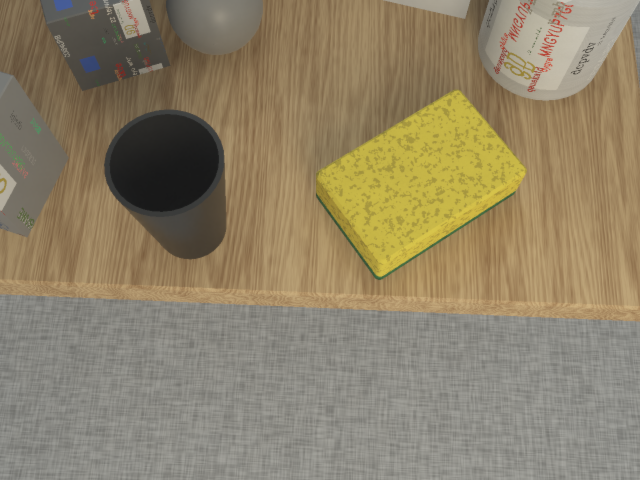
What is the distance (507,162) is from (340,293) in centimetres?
13.5

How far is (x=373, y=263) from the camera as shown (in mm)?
470

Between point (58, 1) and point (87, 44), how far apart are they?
0.033 meters

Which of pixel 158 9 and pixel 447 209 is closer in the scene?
pixel 447 209

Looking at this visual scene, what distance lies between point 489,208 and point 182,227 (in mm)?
204

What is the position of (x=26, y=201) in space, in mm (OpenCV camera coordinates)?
(-187, -25, 483)

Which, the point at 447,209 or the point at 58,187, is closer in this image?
the point at 447,209

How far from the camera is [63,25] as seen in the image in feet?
1.555

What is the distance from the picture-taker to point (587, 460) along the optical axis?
1097 millimetres

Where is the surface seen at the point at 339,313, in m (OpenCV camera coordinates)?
(0.030, 0.114, 1.178)

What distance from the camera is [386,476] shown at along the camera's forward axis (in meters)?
1.089

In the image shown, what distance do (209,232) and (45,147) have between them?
125mm

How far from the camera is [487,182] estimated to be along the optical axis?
475 millimetres

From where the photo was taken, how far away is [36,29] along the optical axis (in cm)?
55.9

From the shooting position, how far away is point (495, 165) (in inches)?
18.88

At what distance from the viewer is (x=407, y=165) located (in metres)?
0.480

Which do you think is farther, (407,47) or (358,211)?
(407,47)

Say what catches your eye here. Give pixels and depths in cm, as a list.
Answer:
- sponge [418, 183]: 47.5 cm
